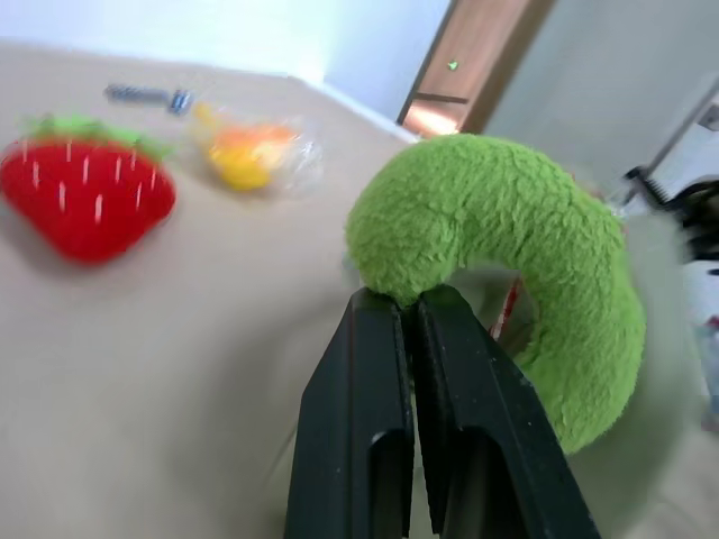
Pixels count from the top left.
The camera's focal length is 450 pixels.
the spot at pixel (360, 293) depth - 4in.
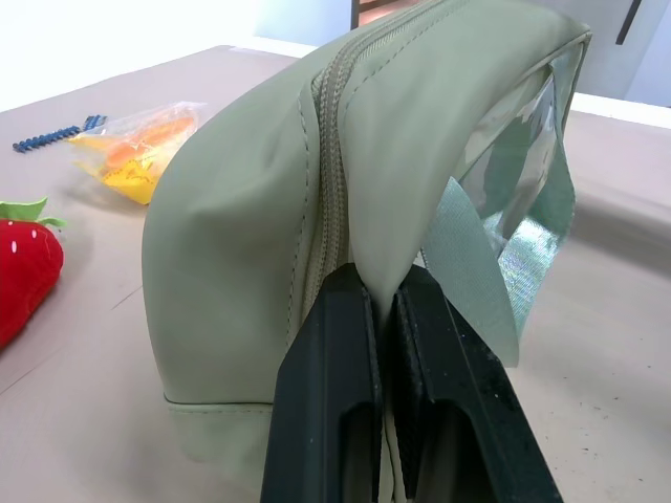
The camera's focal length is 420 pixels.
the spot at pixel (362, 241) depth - 3in.
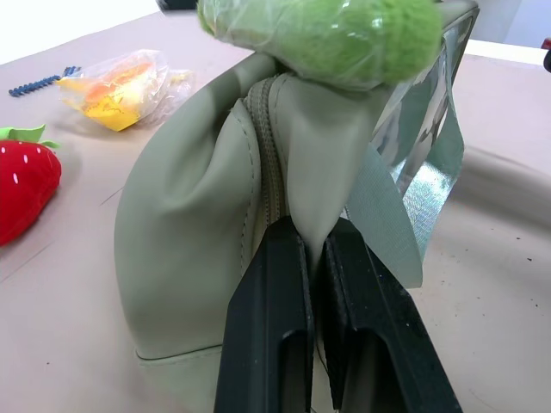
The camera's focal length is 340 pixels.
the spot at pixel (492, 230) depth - 10in.
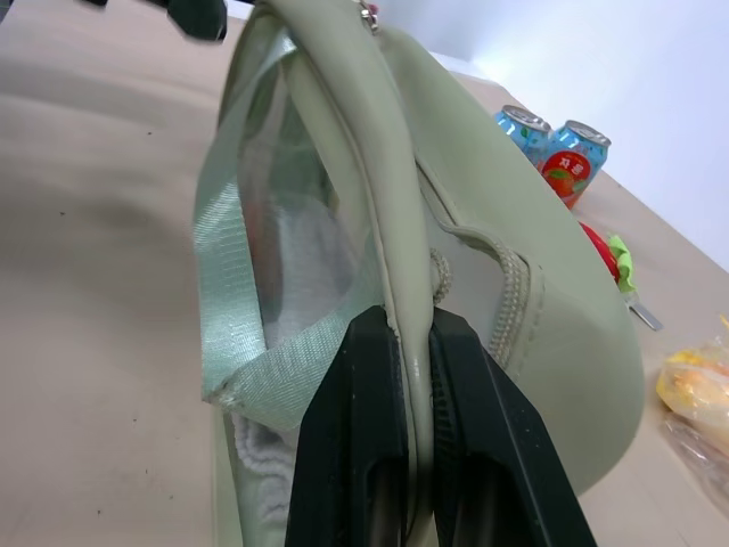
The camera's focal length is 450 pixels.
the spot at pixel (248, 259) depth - 6in.
